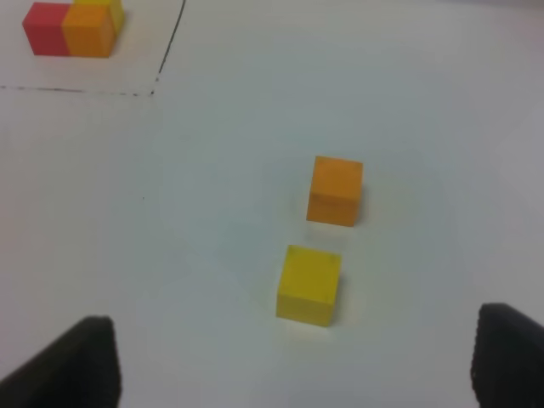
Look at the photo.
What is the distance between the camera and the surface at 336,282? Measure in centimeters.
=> 36.5 cm
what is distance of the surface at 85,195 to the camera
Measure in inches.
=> 18.1 in
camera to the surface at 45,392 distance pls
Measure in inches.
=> 3.4 in
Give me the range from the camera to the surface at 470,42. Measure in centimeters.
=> 62.2 cm
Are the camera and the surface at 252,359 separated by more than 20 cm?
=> yes
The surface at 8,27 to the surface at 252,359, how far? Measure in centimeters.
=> 51.5 cm
